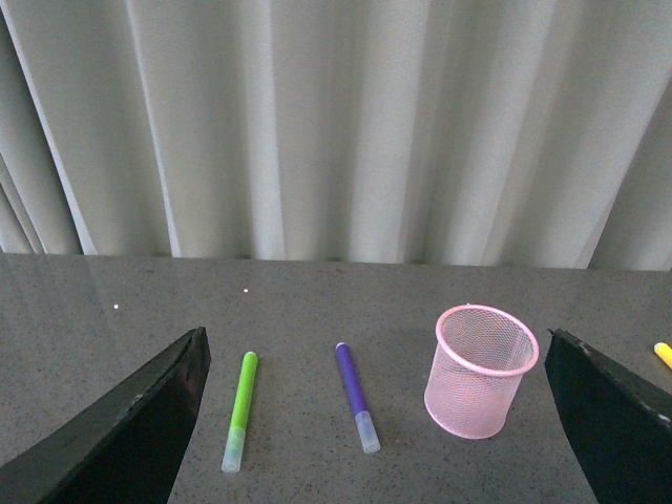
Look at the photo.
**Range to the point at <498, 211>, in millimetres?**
611 mm.

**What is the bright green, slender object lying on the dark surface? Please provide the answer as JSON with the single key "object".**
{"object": "marker pen"}

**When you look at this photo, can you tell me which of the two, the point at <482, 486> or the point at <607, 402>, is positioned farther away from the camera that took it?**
The point at <482, 486>.

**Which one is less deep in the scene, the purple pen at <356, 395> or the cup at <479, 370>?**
The cup.

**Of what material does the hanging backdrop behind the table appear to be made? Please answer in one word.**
Fabric

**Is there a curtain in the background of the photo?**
Yes, a pale grey curtain hangs in the background.

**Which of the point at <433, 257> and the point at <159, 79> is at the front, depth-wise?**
The point at <159, 79>.

